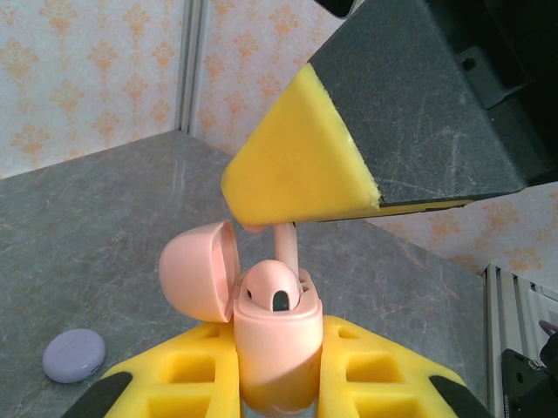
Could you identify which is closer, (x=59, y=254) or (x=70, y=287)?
(x=70, y=287)

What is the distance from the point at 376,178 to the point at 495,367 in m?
0.488

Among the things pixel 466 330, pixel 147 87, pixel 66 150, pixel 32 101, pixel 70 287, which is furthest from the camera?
pixel 147 87

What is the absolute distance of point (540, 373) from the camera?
432mm

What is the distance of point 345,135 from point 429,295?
20.42 inches

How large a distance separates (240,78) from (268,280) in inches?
28.72

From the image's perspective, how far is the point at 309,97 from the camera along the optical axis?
7.3 centimetres

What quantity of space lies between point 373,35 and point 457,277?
597mm

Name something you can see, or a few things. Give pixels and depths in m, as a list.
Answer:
- pink charging case (277, 335): 0.067 m

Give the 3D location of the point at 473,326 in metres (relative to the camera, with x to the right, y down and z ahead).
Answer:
(0.283, 0.167, 0.483)

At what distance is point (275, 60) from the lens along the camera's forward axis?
26.86 inches

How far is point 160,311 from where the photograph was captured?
0.385 m

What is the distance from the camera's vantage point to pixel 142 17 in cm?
63.0

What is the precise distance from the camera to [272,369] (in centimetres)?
6.8

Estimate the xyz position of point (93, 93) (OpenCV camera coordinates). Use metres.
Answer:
(-0.326, -0.210, 0.613)

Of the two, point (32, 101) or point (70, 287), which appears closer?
point (70, 287)

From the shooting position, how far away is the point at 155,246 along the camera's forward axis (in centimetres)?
46.8

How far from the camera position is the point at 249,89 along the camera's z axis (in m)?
0.734
